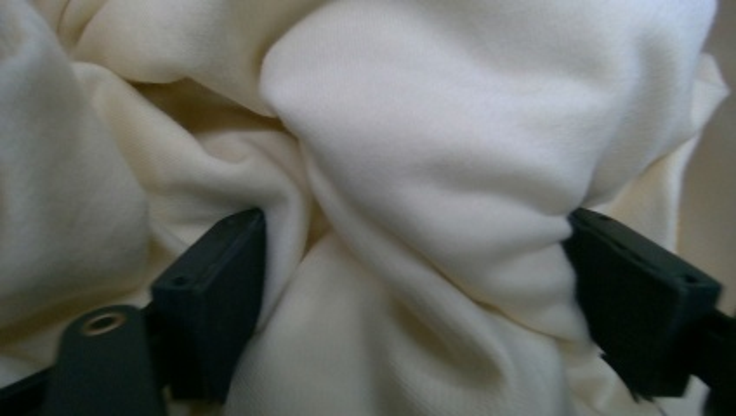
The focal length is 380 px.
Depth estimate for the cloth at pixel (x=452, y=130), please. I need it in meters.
0.070
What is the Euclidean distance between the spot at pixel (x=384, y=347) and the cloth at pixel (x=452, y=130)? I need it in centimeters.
4.7
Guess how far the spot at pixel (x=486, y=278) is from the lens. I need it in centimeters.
7.7
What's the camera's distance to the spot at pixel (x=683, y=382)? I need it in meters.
0.070
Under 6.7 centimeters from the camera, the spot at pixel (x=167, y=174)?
no
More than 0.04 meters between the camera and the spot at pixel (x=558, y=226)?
yes
